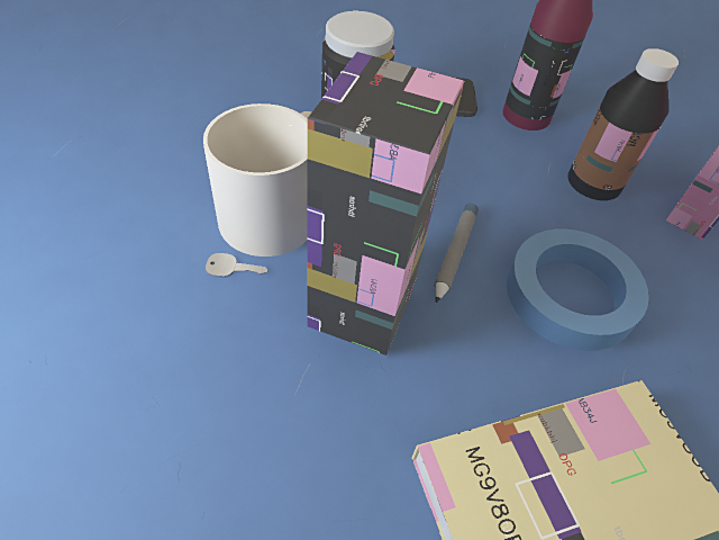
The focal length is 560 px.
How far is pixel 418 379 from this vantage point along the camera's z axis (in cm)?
42.7

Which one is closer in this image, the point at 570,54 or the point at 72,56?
the point at 570,54

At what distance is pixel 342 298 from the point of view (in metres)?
0.402

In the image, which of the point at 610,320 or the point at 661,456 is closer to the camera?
the point at 661,456

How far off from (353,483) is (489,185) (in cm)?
33.1

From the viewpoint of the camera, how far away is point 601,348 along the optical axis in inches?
17.86

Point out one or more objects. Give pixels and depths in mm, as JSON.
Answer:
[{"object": "mug", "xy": [260, 198], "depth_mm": 437}, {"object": "box", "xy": [373, 194], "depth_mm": 316}, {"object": "marker", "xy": [455, 250], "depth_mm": 494}, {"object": "key", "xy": [229, 266], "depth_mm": 479}]

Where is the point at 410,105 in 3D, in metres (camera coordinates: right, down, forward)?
(0.028, -0.090, 0.306)

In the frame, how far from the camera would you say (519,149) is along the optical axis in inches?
24.08

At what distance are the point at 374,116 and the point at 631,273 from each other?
300 millimetres

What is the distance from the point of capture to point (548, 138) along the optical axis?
62.7 cm

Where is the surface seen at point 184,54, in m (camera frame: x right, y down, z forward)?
(-0.212, -0.261, 0.679)

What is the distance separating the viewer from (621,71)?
728mm

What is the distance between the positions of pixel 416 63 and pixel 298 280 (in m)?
0.372

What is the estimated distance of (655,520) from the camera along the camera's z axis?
35.1 cm

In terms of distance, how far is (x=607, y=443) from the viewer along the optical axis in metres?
0.381

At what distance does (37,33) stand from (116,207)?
334mm

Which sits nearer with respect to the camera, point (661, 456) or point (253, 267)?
point (661, 456)
